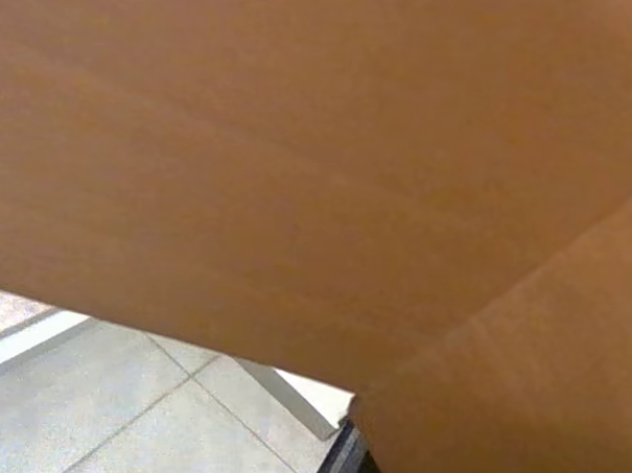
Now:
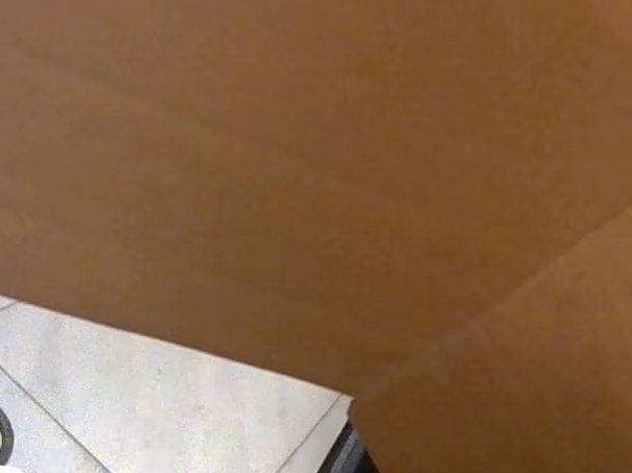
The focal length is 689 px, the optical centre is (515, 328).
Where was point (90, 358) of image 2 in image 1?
out of view
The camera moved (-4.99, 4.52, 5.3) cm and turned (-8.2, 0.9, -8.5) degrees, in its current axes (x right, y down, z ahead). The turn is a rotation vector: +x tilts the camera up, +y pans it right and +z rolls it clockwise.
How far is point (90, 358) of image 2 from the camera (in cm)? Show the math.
Same point in image 1: out of view, so can't triangulate
Depth ≈ 134.7 cm
